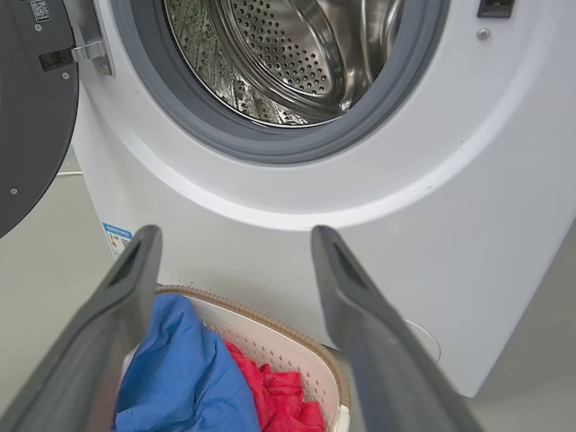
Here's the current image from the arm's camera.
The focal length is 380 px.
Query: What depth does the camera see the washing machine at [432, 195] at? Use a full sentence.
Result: The distance between the lens and the washing machine at [432, 195] is 376 mm.
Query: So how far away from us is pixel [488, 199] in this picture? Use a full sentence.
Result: The distance between the lens and pixel [488, 199] is 361 mm.
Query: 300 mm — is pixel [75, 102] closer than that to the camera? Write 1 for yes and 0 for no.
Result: 0
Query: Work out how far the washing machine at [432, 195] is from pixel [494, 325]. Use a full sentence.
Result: The distance of the washing machine at [432, 195] from pixel [494, 325] is about 175 mm.
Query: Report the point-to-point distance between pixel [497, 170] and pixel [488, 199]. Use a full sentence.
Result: The real-world distance between pixel [497, 170] and pixel [488, 199] is approximately 29 mm.
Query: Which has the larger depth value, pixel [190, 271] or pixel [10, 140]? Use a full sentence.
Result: Measured from the camera, the farther of pixel [190, 271] and pixel [10, 140] is pixel [190, 271].
